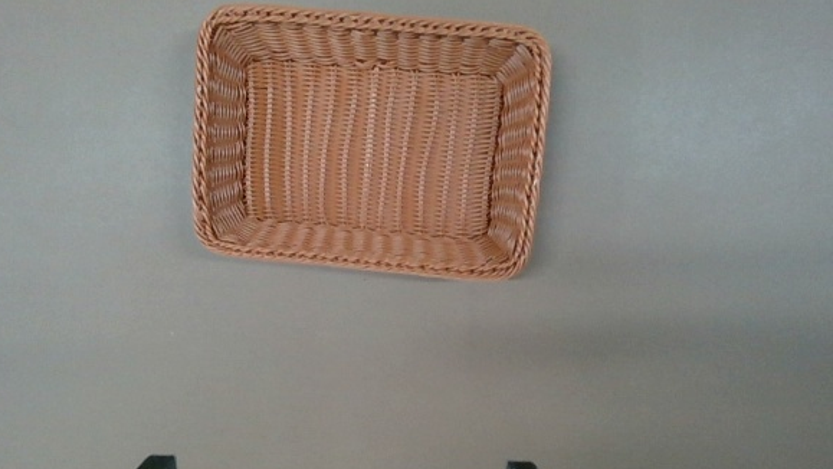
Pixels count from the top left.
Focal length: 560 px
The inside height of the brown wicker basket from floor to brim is 5.7 cm.
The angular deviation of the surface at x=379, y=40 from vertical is 24 degrees.
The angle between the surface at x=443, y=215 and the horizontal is 2 degrees.
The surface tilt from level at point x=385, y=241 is 61 degrees.
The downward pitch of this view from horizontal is 85 degrees.
